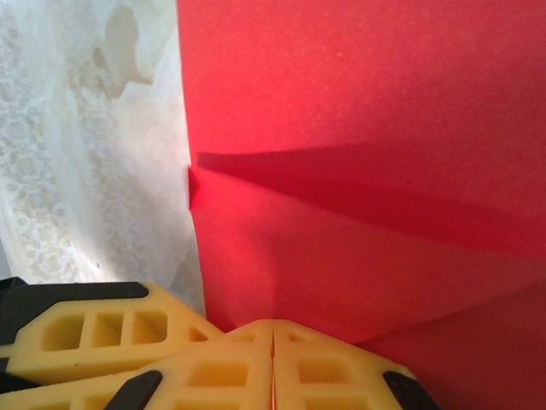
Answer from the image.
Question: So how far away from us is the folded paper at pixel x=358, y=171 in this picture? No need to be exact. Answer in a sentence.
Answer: In this image, the depth of the folded paper at pixel x=358, y=171 is roughly 6 cm.

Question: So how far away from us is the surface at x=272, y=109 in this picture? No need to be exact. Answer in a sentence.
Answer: In this image, the depth of the surface at x=272, y=109 is roughly 7 cm.

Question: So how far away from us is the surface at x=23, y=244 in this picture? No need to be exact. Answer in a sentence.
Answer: In this image, the depth of the surface at x=23, y=244 is roughly 36 cm.

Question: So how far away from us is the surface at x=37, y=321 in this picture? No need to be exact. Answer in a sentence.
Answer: In this image, the depth of the surface at x=37, y=321 is roughly 9 cm.

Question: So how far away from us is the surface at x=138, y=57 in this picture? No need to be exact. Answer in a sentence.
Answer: In this image, the depth of the surface at x=138, y=57 is roughly 11 cm.

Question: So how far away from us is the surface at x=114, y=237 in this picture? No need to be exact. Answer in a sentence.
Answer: In this image, the depth of the surface at x=114, y=237 is roughly 16 cm.

